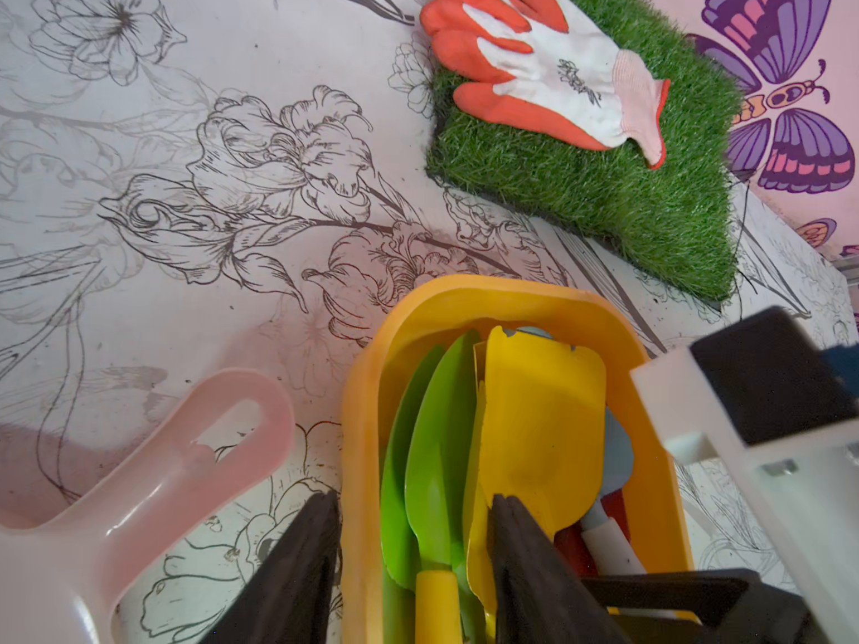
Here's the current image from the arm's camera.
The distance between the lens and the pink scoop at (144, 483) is 5 inches.
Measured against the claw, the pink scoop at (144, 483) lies left.
